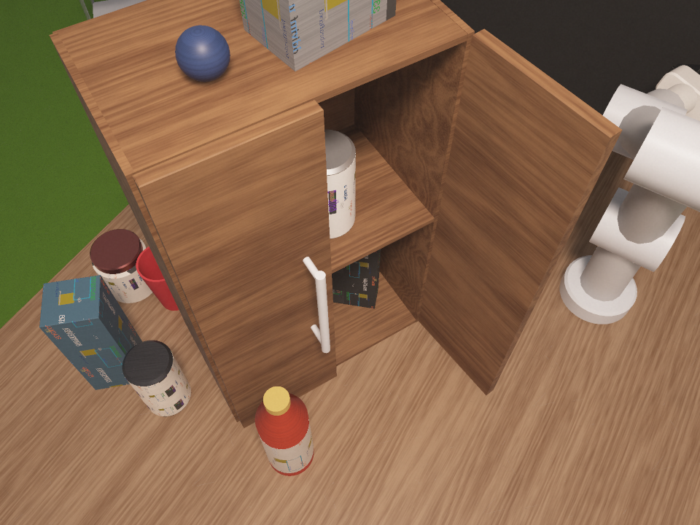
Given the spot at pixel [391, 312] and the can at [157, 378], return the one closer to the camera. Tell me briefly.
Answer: Closer: the can at [157, 378]
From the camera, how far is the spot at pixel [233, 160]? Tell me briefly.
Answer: Roughly 0.487 metres.
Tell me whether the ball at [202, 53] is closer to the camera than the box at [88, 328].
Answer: yep
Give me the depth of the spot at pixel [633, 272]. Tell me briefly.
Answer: The depth is 0.912 metres.
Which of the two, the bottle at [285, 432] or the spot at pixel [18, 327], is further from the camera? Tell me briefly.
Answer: That's the spot at pixel [18, 327].
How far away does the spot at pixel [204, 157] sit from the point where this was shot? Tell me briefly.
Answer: Looks like 0.471 metres.
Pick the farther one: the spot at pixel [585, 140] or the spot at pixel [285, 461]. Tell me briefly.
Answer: The more distant is the spot at pixel [285, 461].
